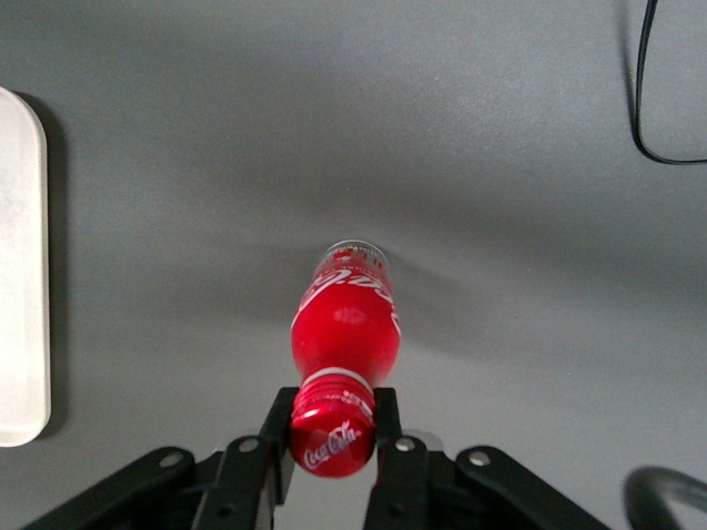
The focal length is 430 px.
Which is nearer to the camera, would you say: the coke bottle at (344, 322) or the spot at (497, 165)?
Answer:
coke bottle
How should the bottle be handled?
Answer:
Grip it gently and keep it upright
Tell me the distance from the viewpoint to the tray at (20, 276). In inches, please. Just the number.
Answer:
12.0
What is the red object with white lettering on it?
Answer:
A Coca-Cola bottle
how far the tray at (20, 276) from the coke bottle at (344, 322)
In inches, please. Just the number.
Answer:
10.7
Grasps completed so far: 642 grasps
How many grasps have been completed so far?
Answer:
So far, 642 grasps have been completed.
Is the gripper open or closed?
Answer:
The gripper is partly open, with its fingers on either side of an object.
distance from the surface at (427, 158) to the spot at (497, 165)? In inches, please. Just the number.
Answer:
1.9
